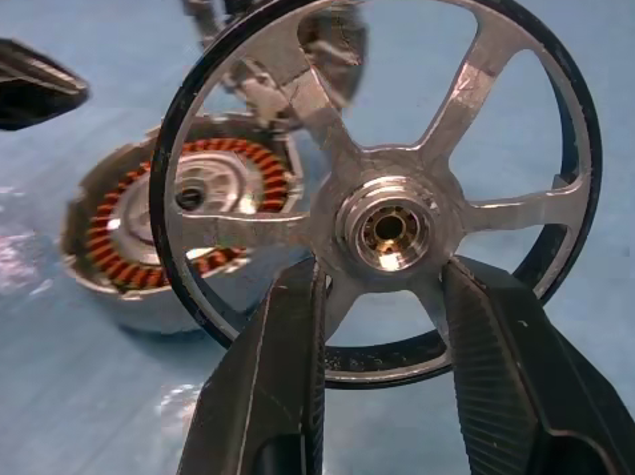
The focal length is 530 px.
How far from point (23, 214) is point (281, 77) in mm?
237

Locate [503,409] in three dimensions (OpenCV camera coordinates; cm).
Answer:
(2.4, 2.2, 6.9)

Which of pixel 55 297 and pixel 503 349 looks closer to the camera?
pixel 503 349

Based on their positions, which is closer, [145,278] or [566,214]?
[566,214]

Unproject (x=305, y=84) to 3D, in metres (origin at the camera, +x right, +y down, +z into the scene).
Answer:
(-0.002, -0.027, 0.090)

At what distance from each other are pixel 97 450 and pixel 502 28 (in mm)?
176

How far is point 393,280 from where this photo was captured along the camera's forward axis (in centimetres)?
9.8

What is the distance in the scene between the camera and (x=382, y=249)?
0.097m

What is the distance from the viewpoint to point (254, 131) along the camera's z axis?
22.0 centimetres

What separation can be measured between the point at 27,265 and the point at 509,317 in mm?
239

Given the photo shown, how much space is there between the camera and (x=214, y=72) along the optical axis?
3.51 inches

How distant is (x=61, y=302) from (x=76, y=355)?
3.2 centimetres

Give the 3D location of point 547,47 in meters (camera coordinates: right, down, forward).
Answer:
(0.040, -0.033, 0.090)

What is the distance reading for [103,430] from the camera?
0.603 feet

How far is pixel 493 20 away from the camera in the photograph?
0.285 ft

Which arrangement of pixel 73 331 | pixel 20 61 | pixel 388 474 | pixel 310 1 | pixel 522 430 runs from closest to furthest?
pixel 522 430, pixel 310 1, pixel 388 474, pixel 20 61, pixel 73 331

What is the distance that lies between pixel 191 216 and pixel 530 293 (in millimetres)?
60

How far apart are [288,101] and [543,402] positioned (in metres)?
0.061

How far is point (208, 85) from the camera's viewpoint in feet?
0.296

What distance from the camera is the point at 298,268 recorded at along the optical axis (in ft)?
0.291

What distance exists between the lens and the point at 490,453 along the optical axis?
0.073 meters

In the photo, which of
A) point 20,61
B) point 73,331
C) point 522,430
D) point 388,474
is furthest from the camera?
point 73,331

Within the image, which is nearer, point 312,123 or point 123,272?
point 312,123
